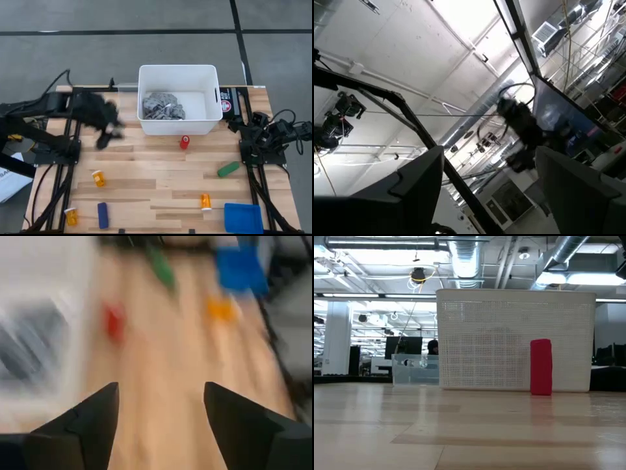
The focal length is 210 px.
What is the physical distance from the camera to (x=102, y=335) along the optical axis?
0.482m

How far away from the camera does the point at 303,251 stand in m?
0.684

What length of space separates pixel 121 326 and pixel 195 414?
25.9 centimetres

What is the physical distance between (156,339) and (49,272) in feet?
1.027

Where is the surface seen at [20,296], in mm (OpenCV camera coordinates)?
(-323, -134, 484)

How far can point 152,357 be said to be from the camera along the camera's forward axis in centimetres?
47.9

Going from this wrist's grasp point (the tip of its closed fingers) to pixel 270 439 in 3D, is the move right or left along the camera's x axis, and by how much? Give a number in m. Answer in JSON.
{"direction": "right", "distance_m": 0.028}

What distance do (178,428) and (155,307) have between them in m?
0.300

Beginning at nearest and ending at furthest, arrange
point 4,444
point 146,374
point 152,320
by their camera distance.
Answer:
point 4,444
point 146,374
point 152,320

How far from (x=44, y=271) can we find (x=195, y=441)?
0.519 meters

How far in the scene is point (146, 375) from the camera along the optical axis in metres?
0.456

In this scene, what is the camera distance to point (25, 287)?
499mm

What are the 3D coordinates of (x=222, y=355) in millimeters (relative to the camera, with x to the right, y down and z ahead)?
(159, 6, 513)

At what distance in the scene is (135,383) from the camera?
443mm

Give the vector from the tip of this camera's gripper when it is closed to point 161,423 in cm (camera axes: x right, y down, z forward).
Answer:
(0.6, 11.9, 30.4)

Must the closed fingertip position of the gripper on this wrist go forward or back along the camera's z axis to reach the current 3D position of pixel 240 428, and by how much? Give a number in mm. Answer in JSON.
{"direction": "back", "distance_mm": 34}

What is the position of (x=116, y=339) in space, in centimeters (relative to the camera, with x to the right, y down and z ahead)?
(-9.2, -3.2, 48.5)

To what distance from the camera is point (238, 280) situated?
1.970 ft

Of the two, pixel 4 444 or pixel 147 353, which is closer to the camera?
pixel 4 444

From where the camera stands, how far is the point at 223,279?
60.6 centimetres

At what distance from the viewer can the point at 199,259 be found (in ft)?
2.188

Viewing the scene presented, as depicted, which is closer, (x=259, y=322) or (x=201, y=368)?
(x=201, y=368)

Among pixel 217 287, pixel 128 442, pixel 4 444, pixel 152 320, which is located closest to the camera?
pixel 4 444

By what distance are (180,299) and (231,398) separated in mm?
515

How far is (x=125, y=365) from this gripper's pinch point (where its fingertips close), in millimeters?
355

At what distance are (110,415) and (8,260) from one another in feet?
1.819

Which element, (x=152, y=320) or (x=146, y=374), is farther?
(x=152, y=320)
